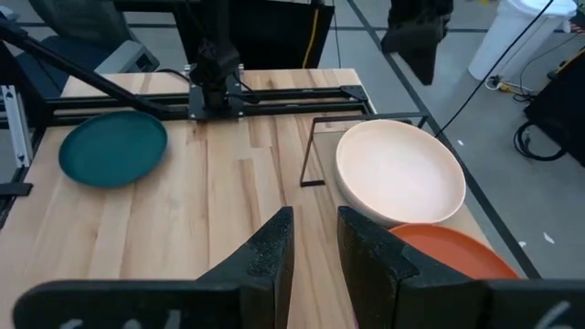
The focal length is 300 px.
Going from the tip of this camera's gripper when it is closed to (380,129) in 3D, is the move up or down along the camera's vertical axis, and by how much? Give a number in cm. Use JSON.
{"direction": "up", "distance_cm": 7.9}

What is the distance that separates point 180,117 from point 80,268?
362 millimetres

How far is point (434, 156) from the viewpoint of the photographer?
1.520ft

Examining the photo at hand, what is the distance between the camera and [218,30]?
1.746ft

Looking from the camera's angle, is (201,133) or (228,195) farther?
(201,133)

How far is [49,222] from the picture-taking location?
19.70 inches

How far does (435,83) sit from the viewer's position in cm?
246.2

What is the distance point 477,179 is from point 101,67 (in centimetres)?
206.9

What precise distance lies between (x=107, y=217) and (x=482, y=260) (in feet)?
1.89

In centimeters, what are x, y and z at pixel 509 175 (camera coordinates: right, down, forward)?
(140.9, 5.4, 188.0)

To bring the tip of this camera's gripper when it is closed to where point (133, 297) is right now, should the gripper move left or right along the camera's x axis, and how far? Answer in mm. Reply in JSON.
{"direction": "left", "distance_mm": 29}

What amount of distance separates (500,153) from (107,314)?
2450 mm

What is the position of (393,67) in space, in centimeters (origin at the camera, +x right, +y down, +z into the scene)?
(89.3, -85.8, 254.5)

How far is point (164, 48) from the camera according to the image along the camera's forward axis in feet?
7.70

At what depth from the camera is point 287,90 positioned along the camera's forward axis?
778 millimetres

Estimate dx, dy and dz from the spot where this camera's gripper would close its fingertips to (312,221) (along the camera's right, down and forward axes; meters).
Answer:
(0.031, 0.086, 0.453)

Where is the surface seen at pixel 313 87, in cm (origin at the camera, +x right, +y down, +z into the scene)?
(6.3, -21.8, 81.6)

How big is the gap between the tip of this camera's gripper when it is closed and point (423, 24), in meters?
0.30

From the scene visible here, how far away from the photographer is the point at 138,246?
49.3 centimetres

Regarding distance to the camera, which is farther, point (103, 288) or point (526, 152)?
point (526, 152)

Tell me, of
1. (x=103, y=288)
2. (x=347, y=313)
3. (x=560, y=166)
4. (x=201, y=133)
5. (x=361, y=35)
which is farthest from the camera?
(x=361, y=35)

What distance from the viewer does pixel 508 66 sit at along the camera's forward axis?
2.43m

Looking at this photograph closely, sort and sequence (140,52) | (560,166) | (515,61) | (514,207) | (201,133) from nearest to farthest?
(201,133) < (140,52) < (514,207) < (560,166) < (515,61)

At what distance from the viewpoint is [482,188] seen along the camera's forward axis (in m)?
1.78

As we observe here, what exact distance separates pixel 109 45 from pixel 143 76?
858mm

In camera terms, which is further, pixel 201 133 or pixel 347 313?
pixel 201 133

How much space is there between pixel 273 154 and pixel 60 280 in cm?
42.3
